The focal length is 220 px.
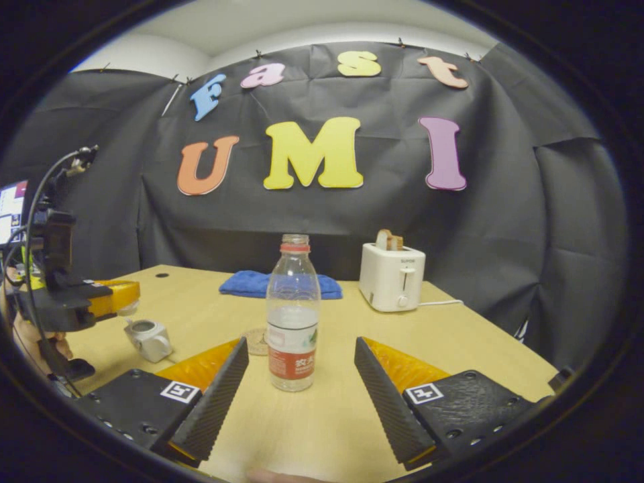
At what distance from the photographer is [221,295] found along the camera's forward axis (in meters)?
0.561

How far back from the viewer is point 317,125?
709 mm

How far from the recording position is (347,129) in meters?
0.683

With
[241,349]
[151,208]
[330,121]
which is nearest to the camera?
[241,349]

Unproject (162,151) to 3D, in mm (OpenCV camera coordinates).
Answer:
(-903, -603, 888)

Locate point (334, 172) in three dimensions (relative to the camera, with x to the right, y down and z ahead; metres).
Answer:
(0.045, -0.269, 0.705)

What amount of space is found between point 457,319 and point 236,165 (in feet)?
3.171

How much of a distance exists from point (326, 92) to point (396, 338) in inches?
38.61

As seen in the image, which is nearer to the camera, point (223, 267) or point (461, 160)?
point (461, 160)

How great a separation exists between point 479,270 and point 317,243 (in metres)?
0.596

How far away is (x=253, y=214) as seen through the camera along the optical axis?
77.6 centimetres

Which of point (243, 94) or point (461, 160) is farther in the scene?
point (243, 94)

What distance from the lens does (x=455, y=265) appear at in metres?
0.641

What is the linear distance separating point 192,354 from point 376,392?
1.086 ft

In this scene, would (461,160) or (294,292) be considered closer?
(294,292)

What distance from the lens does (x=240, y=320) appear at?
42.0 centimetres

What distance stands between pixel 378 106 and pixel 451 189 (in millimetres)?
439

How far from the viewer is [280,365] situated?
0.697 feet

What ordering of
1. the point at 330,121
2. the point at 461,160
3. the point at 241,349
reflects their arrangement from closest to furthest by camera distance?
the point at 241,349
the point at 461,160
the point at 330,121

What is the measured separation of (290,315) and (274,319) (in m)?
0.021

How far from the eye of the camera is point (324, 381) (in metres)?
0.246

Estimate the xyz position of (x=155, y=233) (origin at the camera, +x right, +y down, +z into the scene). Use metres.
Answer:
(-0.879, -0.058, 0.895)

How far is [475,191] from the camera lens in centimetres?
57.4
